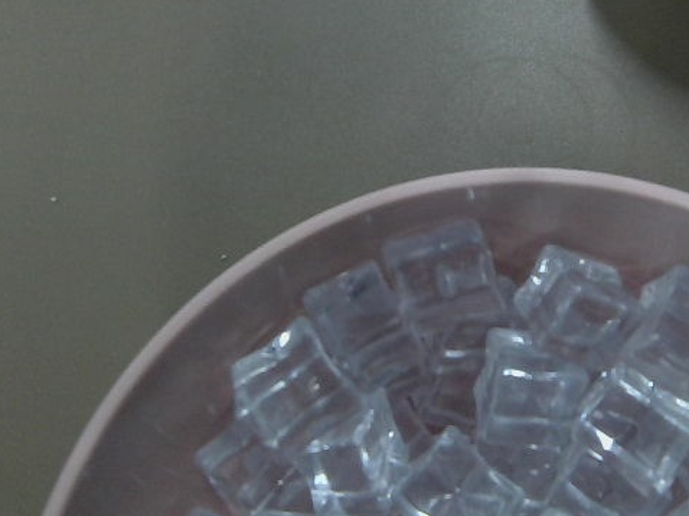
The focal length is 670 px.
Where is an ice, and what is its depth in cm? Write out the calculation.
Location: (293, 394)
Edge pixels: (248, 420), (330, 362)
Apparent size = sqrt((330 - 248)**2 + (420 - 362)**2) = 100 px
Actual size ~ 2.4 cm
Distance from the camera = focal length * actual size / apparent size = 670 * 2.4 / 100 = 16.1 cm
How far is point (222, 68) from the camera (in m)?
0.260
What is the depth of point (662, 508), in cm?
15.9
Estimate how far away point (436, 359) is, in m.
0.170
